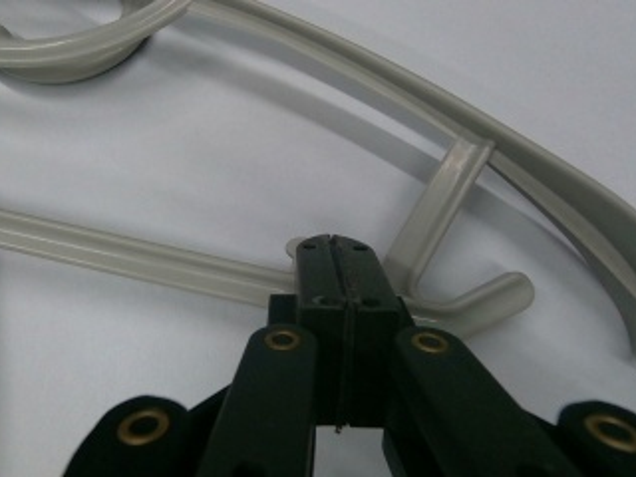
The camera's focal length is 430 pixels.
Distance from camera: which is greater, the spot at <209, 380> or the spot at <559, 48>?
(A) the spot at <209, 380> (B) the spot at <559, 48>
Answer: (B) the spot at <559, 48>
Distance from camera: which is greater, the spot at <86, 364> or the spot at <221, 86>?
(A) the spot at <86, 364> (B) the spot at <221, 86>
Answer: (B) the spot at <221, 86>
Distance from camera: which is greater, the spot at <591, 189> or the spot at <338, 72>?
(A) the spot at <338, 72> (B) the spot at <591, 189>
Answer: (A) the spot at <338, 72>
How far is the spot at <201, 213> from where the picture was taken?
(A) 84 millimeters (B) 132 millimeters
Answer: (B) 132 millimeters
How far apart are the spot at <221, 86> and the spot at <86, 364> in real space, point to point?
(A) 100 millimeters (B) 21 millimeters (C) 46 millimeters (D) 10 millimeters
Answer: (A) 100 millimeters
